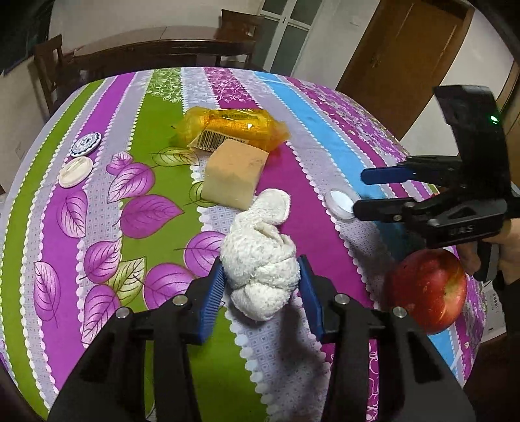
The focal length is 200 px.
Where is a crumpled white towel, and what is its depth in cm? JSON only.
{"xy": [260, 249], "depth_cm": 9.7}
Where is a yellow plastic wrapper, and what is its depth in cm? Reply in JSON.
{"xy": [233, 128], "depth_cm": 16.3}
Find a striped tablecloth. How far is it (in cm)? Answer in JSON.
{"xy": [162, 146], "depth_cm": 16.9}
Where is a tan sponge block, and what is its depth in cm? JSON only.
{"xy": [236, 173], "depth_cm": 13.4}
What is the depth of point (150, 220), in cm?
12.6
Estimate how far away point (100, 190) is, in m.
0.124
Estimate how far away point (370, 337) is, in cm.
6.1
